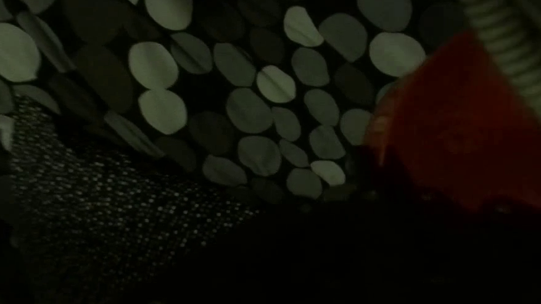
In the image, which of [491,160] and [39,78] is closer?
[491,160]

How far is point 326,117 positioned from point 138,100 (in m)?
0.242

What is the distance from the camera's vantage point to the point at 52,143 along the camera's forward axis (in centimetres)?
61.1

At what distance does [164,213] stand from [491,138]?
0.421 metres

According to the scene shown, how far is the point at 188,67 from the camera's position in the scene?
49.7cm

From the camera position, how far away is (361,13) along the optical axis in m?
0.371

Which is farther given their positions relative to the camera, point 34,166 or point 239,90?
point 34,166

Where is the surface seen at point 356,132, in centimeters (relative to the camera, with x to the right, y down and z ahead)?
(8.4, -1.9, 43.5)

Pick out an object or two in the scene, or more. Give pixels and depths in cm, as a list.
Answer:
- red bowl (464, 131): 20.0 cm

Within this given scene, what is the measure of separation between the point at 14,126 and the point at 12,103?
0.048m

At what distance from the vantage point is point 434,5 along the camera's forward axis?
0.339 metres

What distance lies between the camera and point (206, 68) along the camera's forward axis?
48.7cm

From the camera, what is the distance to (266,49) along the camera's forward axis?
0.438 m

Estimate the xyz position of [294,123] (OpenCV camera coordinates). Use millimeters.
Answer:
(25, -30, 469)

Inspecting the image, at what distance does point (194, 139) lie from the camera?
0.548 meters

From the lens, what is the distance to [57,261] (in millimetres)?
675

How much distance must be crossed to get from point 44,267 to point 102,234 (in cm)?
16.3

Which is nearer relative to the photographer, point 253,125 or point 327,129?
point 327,129
